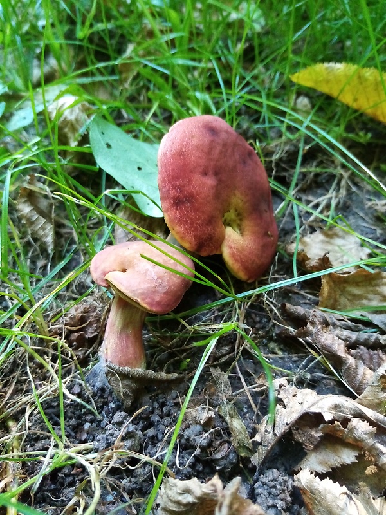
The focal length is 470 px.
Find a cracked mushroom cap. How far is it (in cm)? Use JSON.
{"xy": [217, 195], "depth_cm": 15.6}
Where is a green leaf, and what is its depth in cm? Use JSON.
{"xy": [127, 163], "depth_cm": 17.3}
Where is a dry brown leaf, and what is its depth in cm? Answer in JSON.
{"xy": [328, 249], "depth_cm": 17.8}
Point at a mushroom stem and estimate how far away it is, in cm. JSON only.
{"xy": [124, 335], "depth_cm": 14.8}
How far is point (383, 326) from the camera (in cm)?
15.3
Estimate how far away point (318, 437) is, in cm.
12.9
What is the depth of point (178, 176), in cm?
14.8
